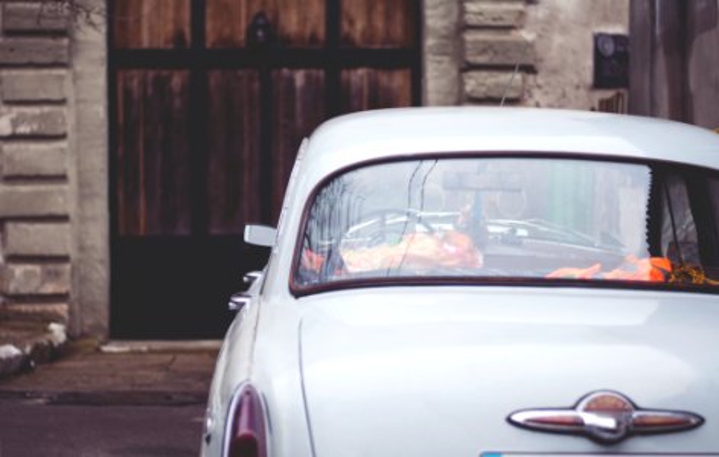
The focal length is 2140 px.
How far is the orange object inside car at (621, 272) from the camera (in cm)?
631.1
